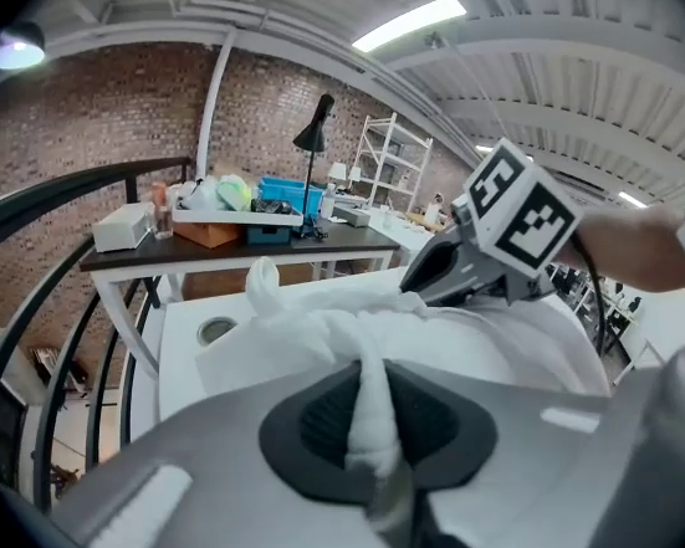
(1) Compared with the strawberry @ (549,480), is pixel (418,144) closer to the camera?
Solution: no strawberry in view
(2) What's the z-distance of the black lamp @ (317,129) from the camera? Use m.
Solution: roughly 0.58 m
(3) Which has the larger distance to the camera, pixel (536,223) or pixel (302,162)?
Solution: pixel (302,162)
(4) nearer the camera? pixel (400,167) or pixel (387,128)
Solution: pixel (387,128)
